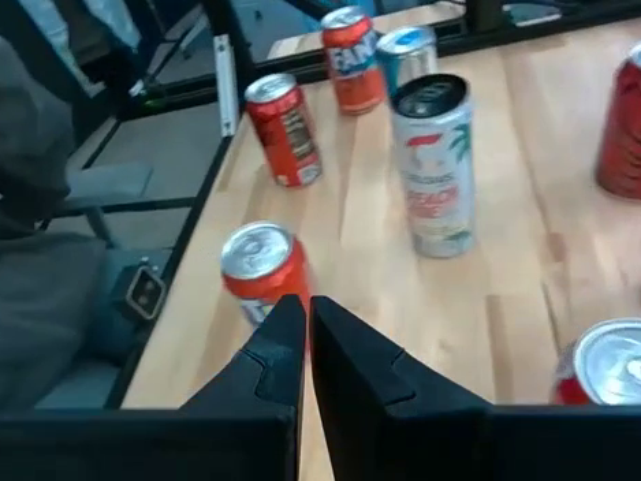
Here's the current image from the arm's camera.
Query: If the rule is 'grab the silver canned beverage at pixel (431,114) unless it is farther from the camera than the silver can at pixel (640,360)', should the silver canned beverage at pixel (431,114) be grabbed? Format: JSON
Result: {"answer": "no"}
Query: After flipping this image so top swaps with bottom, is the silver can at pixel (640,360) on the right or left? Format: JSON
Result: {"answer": "right"}
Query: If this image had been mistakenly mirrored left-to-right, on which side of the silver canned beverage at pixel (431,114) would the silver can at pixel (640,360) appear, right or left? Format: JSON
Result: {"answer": "left"}
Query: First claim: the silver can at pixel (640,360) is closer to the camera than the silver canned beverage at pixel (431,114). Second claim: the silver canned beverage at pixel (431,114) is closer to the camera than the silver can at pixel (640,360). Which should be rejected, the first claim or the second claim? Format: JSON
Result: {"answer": "the second claim"}
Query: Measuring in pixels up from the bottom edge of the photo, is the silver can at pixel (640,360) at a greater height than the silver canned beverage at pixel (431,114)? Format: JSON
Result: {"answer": "no"}
